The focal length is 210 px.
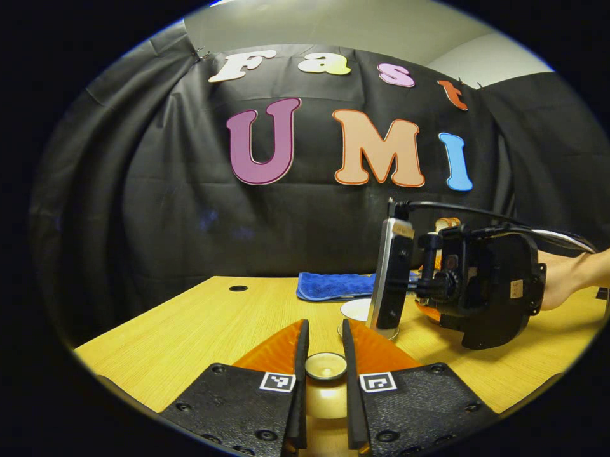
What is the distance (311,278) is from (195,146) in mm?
670

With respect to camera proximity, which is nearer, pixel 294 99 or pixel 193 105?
pixel 294 99

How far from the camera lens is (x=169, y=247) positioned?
59.5 cm

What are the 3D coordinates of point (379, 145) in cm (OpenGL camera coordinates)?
(25.3, 33.5, -62.1)

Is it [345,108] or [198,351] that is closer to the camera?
[198,351]

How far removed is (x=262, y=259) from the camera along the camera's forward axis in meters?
0.660

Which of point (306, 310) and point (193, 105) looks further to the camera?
point (193, 105)

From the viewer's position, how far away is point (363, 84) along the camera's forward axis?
24.70 inches

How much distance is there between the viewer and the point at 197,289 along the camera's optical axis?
51.0cm

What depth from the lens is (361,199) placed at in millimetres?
634

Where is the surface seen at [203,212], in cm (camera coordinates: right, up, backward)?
(-35.2, 6.4, -64.2)

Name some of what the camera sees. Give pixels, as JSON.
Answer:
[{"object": "lid", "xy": [326, 367]}]

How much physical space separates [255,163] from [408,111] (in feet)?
2.152

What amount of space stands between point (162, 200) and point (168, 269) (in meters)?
0.272

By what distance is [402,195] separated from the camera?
634 mm

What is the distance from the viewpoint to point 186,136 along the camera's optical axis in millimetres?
612

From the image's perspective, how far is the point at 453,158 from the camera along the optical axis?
2.064 feet

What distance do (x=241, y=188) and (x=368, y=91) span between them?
67.9cm
